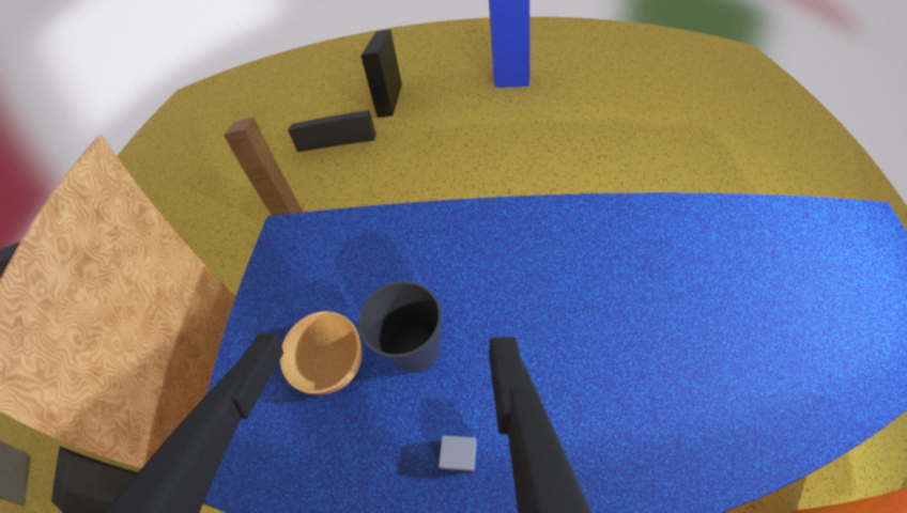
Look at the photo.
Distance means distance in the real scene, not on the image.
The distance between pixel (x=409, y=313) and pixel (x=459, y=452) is 18cm.
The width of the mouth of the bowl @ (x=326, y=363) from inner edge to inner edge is 10cm.
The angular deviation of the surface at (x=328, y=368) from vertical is 90°.
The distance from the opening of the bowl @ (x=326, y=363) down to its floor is 4cm.
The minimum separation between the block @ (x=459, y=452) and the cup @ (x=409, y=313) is 8cm.
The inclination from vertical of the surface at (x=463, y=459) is 90°.
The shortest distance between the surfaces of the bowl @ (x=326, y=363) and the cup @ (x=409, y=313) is 2cm.
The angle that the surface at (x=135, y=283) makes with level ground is 90°.
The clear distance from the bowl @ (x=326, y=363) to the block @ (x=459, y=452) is 12cm.
